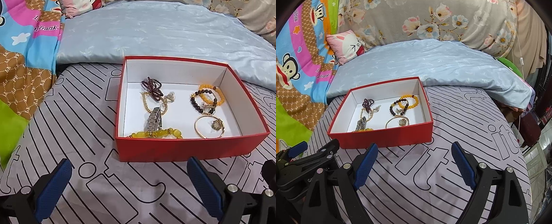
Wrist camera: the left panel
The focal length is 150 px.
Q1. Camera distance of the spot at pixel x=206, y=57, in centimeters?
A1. About 34.1 centimeters from the camera.

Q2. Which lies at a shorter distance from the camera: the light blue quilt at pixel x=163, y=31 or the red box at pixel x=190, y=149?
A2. Going with the red box.

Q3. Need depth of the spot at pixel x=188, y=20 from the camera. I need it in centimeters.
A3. Roughly 61.7 centimeters from the viewpoint.

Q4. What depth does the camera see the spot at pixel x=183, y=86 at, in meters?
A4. I'd estimate 0.313 meters.

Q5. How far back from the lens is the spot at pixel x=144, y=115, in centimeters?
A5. That's 25.9 centimeters.

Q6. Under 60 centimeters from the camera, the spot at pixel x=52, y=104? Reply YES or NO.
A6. YES

